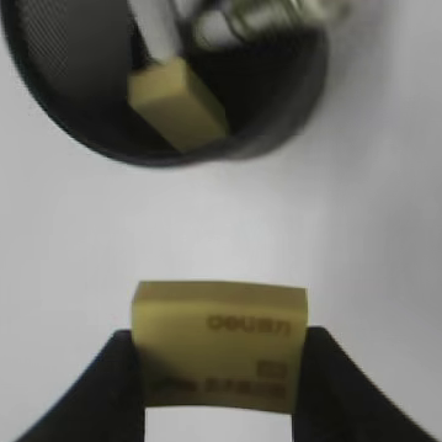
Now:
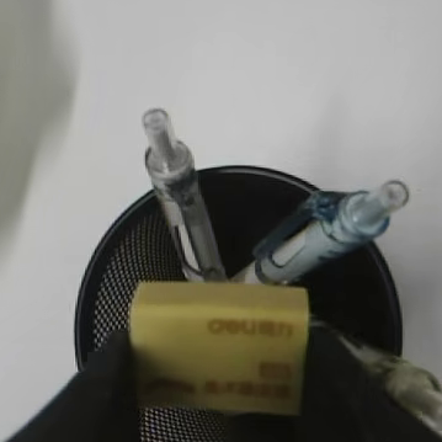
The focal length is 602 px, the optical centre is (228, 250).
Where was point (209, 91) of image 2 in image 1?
out of view
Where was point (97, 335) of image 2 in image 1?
[31, 38]
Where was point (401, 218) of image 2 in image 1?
out of view
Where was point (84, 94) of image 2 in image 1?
out of view
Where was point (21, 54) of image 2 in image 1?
out of view
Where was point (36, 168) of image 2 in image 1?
out of view
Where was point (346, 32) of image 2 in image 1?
out of view
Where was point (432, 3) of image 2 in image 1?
out of view
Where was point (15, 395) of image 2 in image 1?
out of view
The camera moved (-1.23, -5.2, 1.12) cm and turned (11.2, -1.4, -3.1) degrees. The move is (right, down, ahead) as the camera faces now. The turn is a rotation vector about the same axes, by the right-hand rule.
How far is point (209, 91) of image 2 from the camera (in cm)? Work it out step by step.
Same point in image 1: out of view, so can't triangulate
Estimated depth ~ 24.6 cm
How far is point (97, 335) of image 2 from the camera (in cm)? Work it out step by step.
Same point in image 1: (31, 38)
Lens distortion: small
Corrected for the turn = (31, 38) rotated by (-11.2, 1.4, 3.1) degrees = (64, 155)
Disparity in y = 155 - 335 = -180 px
Pixels from centre = 155 - 250 = -95 px
Depth = (focal length * move down - pixels from centre * move ahead) / disparity = (602 * (-5.2) - (-95) * 1.12) / (-180) = (-3130.4 - (-106.4)) / (-180) = -3024 / (-180) = 16.8 cm
